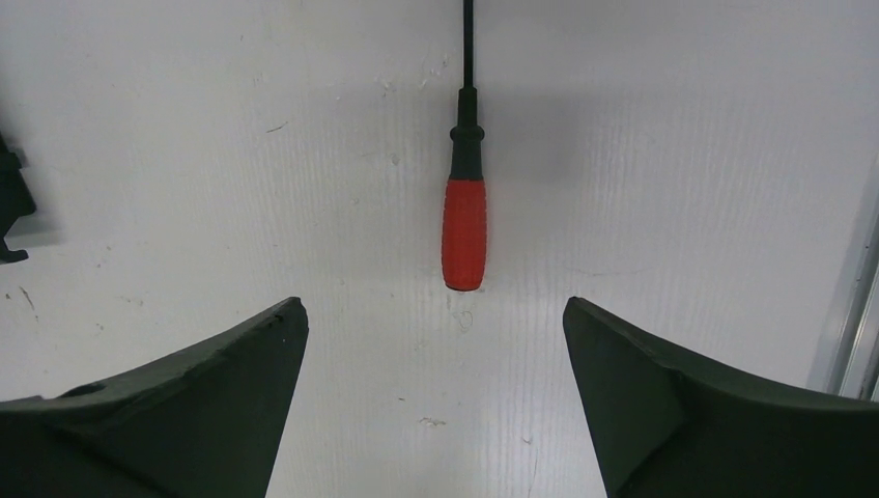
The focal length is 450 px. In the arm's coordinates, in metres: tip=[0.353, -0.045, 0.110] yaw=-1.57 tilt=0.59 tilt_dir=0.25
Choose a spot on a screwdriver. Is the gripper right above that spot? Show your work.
Screwdriver: pixel (465, 213)
Going straight down, the gripper lands at: (462, 244)
Offset right in the picture ≈ 0.002 m
Offset up in the picture ≈ 0.016 m
Picture right, in the arm's axes = (cos(yaw), sin(yaw)) = (cos(-1.57), sin(-1.57)) = (0.001, -1.000)
Picture up, in the arm's axes = (-sin(yaw), cos(yaw)) = (1.000, 0.001)
Move = offset right × picture right + offset up × picture up = 0.002 × (0.001, -1.000) + 0.016 × (1.000, 0.001) = (0.016, -0.002) m
Target = tip + move = (0.353, -0.045) + (0.016, -0.002) = (0.369, -0.047) m
Length of the move = √(0.016² + (-0.002)²) = 0.016 m
Lined up (within 0.02 m)? 0.016 < 0.02, so yes
